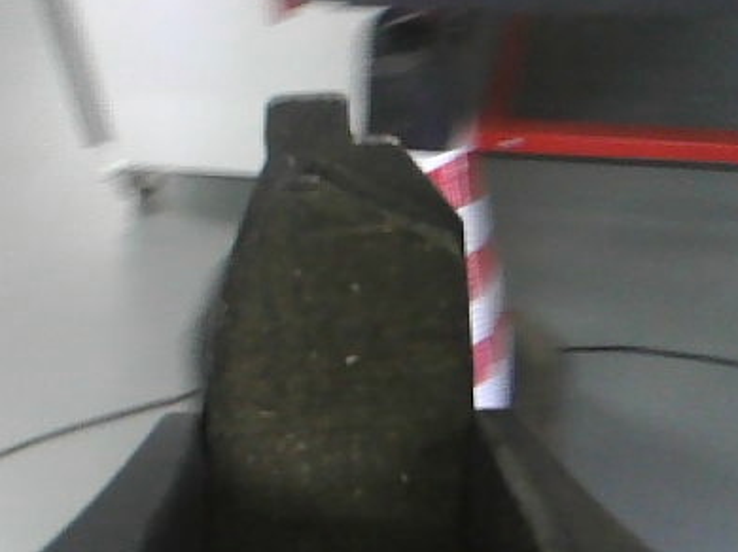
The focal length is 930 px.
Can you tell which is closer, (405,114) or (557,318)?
(405,114)

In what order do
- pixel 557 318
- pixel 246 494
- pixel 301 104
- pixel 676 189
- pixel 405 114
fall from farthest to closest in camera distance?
pixel 676 189
pixel 557 318
pixel 405 114
pixel 301 104
pixel 246 494

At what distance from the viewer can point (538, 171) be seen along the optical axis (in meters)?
1.706

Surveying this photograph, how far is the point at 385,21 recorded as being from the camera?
35.02 inches

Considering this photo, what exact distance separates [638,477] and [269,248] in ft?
3.999

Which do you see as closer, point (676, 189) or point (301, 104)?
point (301, 104)

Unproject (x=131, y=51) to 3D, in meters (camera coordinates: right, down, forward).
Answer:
(-0.381, -0.360, 1.478)

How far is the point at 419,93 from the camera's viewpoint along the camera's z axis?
0.898 metres

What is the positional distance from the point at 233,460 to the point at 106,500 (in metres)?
0.019

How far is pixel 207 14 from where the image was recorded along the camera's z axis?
1396 millimetres

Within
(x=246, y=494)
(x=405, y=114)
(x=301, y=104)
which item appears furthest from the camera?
(x=405, y=114)

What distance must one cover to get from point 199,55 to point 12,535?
0.754m

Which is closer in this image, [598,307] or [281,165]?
[281,165]

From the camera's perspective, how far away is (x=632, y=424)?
130.9 cm

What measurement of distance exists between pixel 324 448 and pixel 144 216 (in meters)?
1.654

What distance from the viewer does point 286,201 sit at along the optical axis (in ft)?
0.389

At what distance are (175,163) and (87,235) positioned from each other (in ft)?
0.712

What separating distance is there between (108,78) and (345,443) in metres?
1.514

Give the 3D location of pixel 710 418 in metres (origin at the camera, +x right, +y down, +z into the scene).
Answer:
(0.466, 0.195, 1.307)

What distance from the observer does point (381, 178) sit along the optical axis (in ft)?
0.410

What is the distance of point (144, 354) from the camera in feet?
4.847

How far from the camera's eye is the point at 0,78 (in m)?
2.103

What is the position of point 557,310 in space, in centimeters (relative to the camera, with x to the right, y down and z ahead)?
(29.3, 5.4, 146.7)
